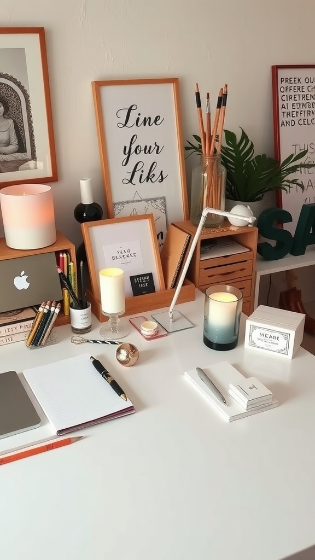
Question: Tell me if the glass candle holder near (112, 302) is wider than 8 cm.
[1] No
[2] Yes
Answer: 1

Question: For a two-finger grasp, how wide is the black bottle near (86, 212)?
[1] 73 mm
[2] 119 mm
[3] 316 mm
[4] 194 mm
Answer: 1

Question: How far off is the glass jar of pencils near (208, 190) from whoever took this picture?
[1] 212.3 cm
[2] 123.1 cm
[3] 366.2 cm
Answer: 1

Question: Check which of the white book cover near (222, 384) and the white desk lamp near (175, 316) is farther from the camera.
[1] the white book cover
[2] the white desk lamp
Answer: 2

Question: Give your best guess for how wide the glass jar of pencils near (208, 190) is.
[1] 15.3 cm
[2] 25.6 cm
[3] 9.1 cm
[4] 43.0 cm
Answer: 3

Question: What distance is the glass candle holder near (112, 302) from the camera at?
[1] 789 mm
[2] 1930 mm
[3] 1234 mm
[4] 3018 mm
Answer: 2

